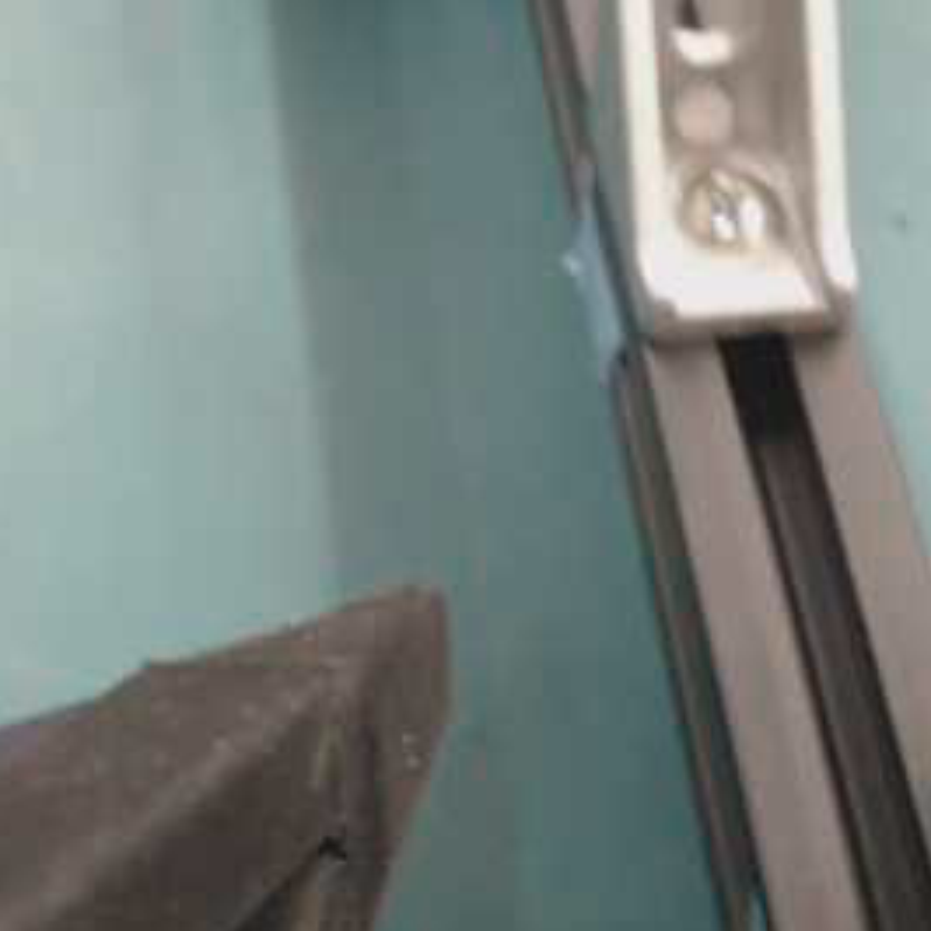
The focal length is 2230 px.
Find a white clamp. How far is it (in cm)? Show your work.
Location: (715, 64)
Edges: (597, 106), (838, 93)
Span in pixels = sqrt((838 - 597)^2 + (106 - 93)^2) = 241 px
Actual span ≈ 2.1 cm
Distance = focal length * actual span / span in pixels = 2230 * 2.1 / 241 = 19.4 cm
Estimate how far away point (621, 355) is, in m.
0.20
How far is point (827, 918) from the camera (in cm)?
15.8
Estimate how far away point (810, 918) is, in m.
0.16
